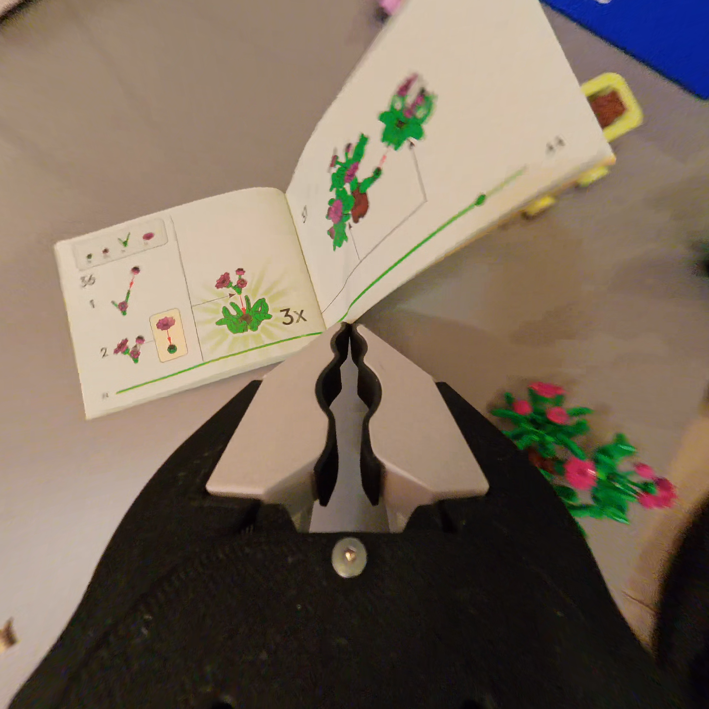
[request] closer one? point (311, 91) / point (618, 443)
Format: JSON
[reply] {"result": "point (618, 443)"}
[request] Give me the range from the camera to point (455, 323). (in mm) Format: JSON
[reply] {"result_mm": 188}
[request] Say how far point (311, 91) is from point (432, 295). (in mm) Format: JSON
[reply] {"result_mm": 167}
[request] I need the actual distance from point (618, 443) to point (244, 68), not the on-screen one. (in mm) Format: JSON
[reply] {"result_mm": 327}
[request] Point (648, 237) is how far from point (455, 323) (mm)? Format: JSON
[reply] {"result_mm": 160}
